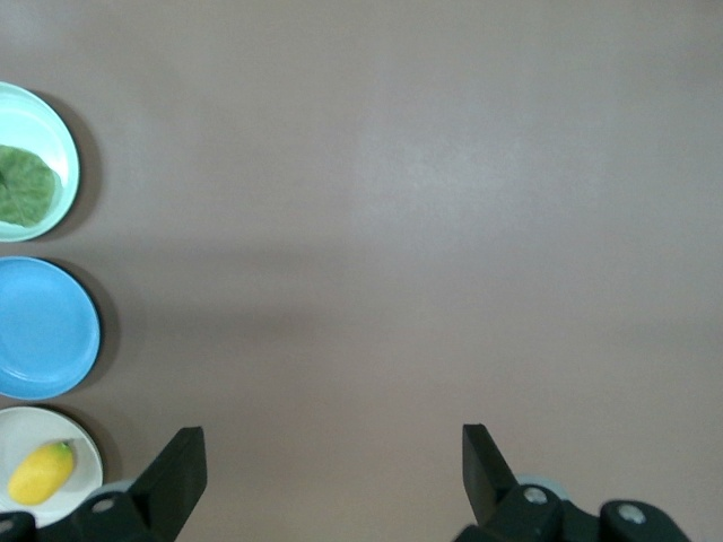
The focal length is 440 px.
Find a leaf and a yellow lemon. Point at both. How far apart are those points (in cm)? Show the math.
Leaf: pixel (26, 175), depth: about 56.8 cm
Yellow lemon: pixel (43, 471), depth: about 58.7 cm
Offset across the image: about 39.7 cm
Depth offset = 58.7 - 56.8 = 1.9 cm
Total distance = sqrt(offset across the image^2 + depth offset^2) = sqrt(39.7^2 + 1.9^2) = 39.7 cm
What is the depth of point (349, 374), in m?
0.622
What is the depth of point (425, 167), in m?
0.580
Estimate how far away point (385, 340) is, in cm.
61.5
